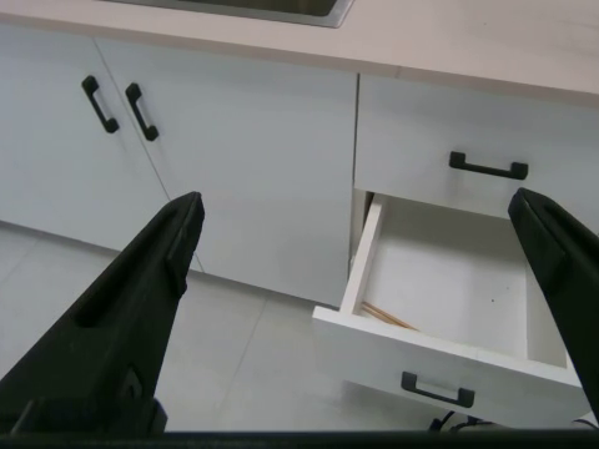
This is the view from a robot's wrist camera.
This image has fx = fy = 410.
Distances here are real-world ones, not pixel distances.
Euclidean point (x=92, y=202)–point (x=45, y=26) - 44.5 centimeters
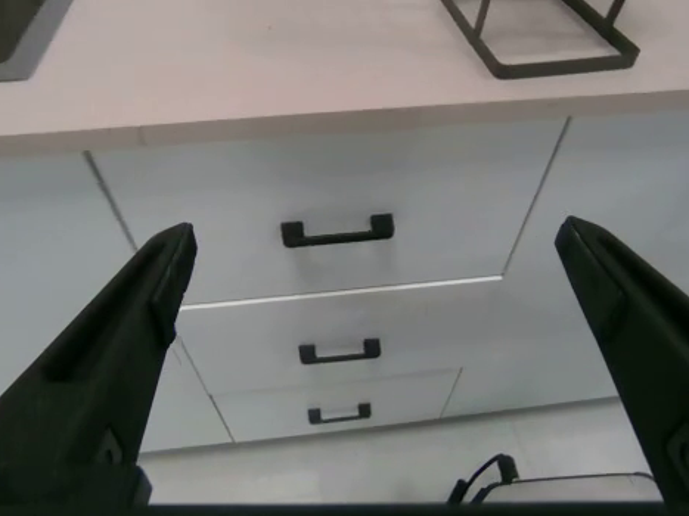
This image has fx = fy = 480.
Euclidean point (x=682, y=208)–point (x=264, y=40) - 43.9 centimeters
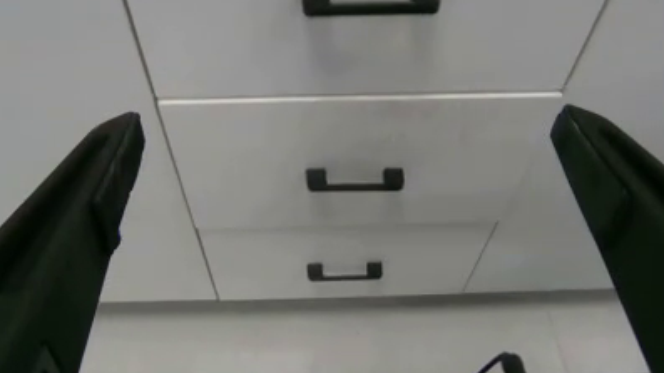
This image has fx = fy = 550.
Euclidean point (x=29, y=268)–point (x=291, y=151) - 46.8 centimeters
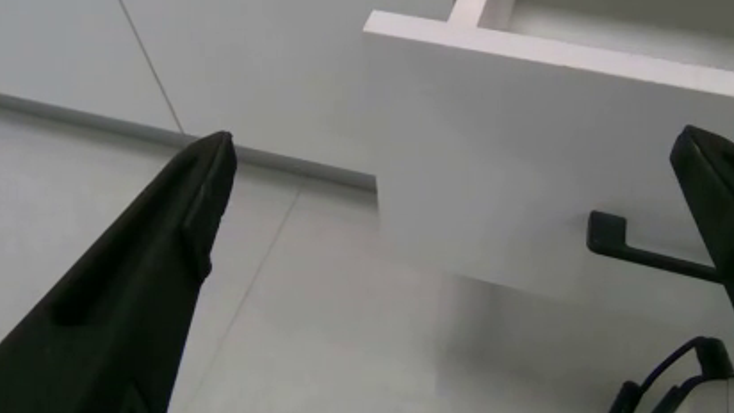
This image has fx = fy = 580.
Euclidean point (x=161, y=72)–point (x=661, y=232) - 62.3 centimeters
